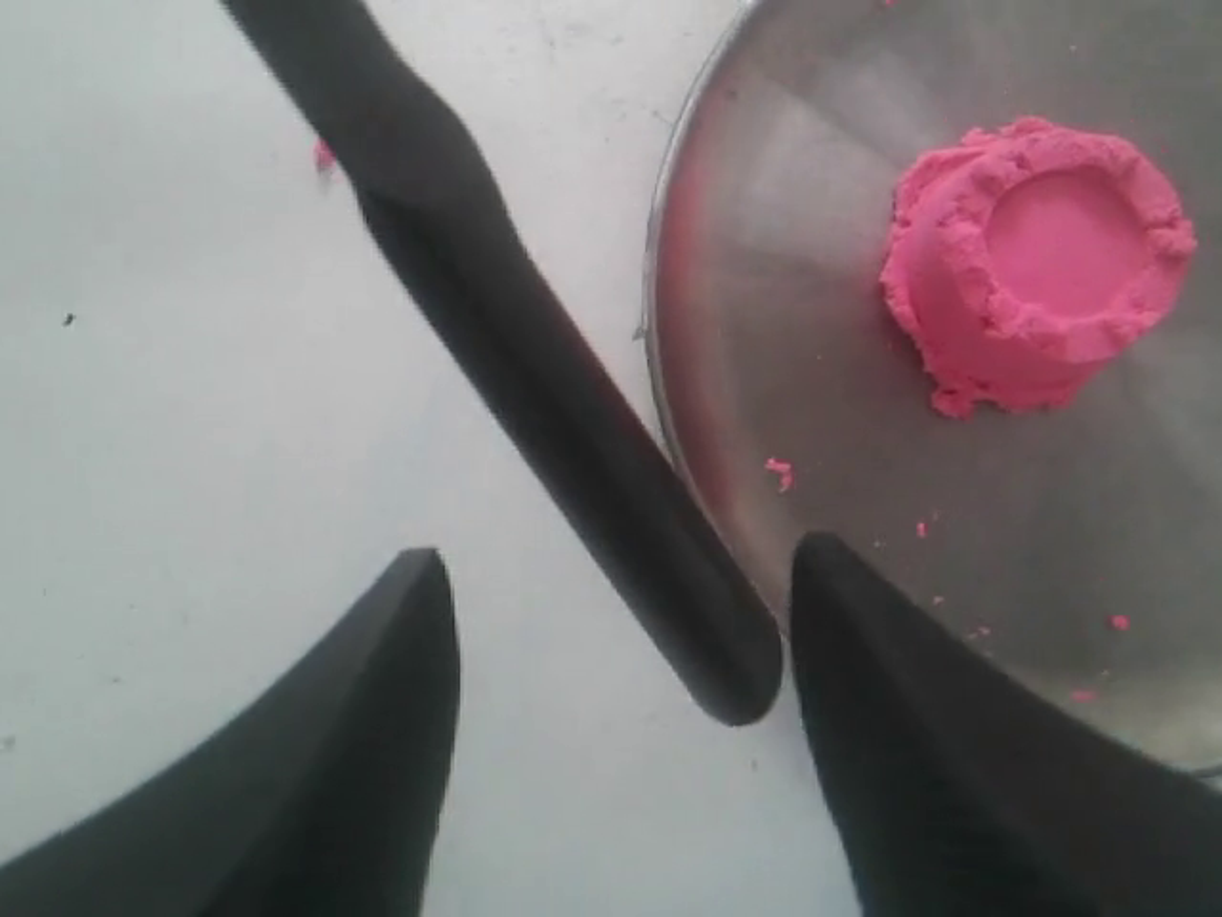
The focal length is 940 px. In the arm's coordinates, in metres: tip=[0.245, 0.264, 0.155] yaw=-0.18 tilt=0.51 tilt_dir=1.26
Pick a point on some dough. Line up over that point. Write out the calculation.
Dough: at (1037, 256)
Spot straight below the gripper: (557, 603)
Error right in the picture ≈ 0.119 m
Error up in the picture ≈ 0.090 m
Picture right, in the arm's axes = (cos(yaw), sin(yaw)) = (cos(-0.18), sin(-0.18)) = (0.984, -0.179)
Picture up, in the arm's axes = (-sin(yaw), cos(yaw)) = (0.179, 0.984)
Move = error right × picture right + error up × picture up = 0.119 × (0.984, -0.179) + 0.090 × (0.179, 0.984) = (0.133, 0.067) m
New position = tip + move = (0.245, 0.264) + (0.133, 0.067) = (0.378, 0.331) m
Distance to move = √(0.133² + 0.067²) = 0.149 m
Lined up before the move (within 0.02 m)? 0.149 ≥ 0.02, so no
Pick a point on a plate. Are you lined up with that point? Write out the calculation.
Plate: at (802, 230)
Spot straight below the gripper: (557, 603)
Error right in the picture ≈ 0.066 m
Error up in the picture ≈ 0.105 m
Picture right, in the arm's axes = (cos(yaw), sin(yaw)) = (cos(-0.18), sin(-0.18)) = (0.984, -0.179)
Picture up, in the arm's axes = (-sin(yaw), cos(yaw)) = (0.179, 0.984)
Move = error right × picture right + error up × picture up = 0.066 × (0.984, -0.179) + 0.105 × (0.179, 0.984) = (0.084, 0.092) m
New position = tip + move = (0.245, 0.264) + (0.084, 0.092) = (0.329, 0.356) m
Distance to move = √(0.084² + 0.092²) = 0.125 m
Lined up (within 0.02 m)? 0.125 ≥ 0.02, so no
